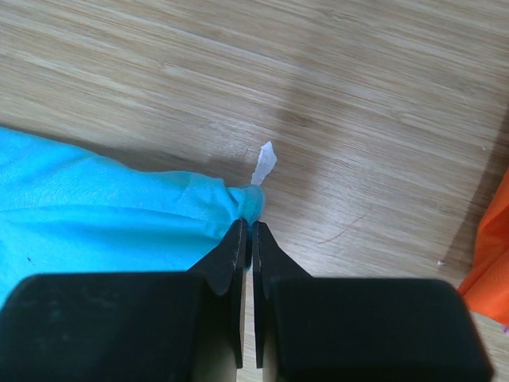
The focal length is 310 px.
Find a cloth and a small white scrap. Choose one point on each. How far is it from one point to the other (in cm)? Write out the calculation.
Cloth: at (80, 211), depth ≈ 18.2 cm
Small white scrap: at (267, 159), depth ≈ 17.4 cm
Offset across the image ≈ 11.3 cm
Depth offset = 18.2 - 17.4 = 0.8 cm
Distance = √(offset across the image² + depth offset²) = √(11.3² + 0.8²) = 11.3 cm
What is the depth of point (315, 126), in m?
0.166
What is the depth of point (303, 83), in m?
0.161
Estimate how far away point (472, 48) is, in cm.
14.7
